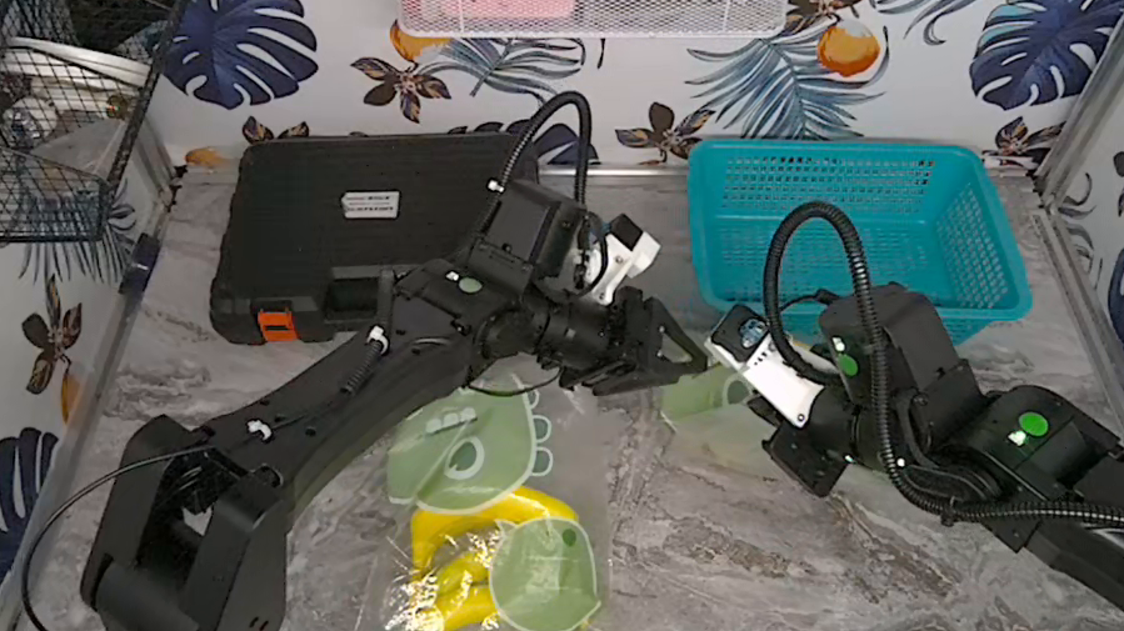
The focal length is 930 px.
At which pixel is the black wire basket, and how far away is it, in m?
(16, 104), 0.850 m
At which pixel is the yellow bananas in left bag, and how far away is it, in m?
(451, 582), 0.873 m
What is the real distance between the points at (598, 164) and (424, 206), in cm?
28.7
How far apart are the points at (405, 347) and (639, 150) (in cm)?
73.8
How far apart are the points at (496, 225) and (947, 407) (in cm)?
32.7
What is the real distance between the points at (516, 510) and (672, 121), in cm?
59.7
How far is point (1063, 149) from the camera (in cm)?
120.5
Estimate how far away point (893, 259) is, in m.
1.16
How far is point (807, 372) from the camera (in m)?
0.65
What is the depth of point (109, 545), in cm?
49.1
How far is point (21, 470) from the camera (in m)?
0.97
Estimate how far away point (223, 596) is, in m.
0.46
